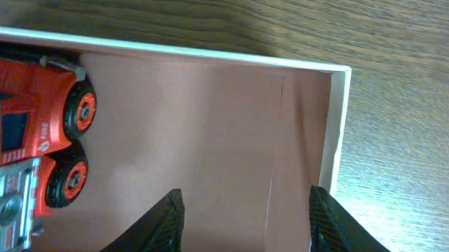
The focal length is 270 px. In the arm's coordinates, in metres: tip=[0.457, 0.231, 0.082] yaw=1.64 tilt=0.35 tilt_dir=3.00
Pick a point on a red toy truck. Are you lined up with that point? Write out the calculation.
Red toy truck: pixel (37, 98)
Where the gripper would land: (229, 145)
Gap right in the picture ≈ -0.095 m
Gap up in the picture ≈ 0.035 m
Picture right, in the arm's axes = (cos(yaw), sin(yaw)) = (cos(1.64), sin(1.64)) = (-0.069, 0.998)
Picture up, in the arm's axes = (-sin(yaw), cos(yaw)) = (-0.998, -0.069)
Move = gap right * picture right + gap up * picture up = -0.095 * (-0.069, 0.998) + 0.035 * (-0.998, -0.069) = (-0.028, -0.097) m
Goal = tip + move = (0.457, 0.231) + (-0.028, -0.097) = (0.429, 0.134) m
Length of the move = sqrt((-0.028)^2 + (-0.097)^2) = 0.101 m
Lined up (within 0.02 m)? 0.101 >= 0.02, so no
